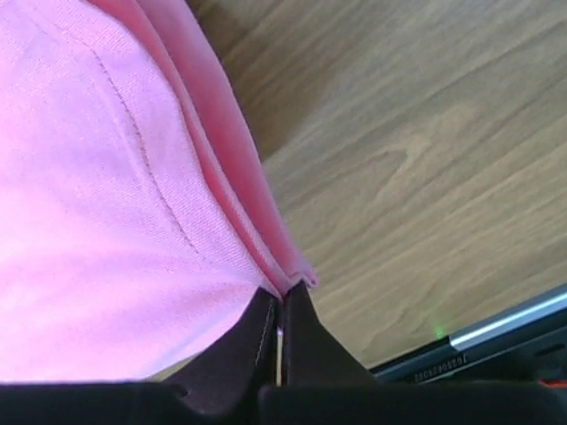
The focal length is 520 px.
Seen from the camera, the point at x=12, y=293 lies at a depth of 23.6 cm.
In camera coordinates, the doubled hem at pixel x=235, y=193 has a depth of 16.4 cm.
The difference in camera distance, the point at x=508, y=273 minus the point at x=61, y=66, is 7.1 cm.
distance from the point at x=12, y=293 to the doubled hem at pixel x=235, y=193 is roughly 13.5 cm
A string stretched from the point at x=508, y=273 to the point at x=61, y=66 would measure 20.1 cm.
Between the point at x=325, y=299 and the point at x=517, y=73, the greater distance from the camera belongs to the point at x=325, y=299.
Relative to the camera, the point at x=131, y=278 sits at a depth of 21.3 cm.
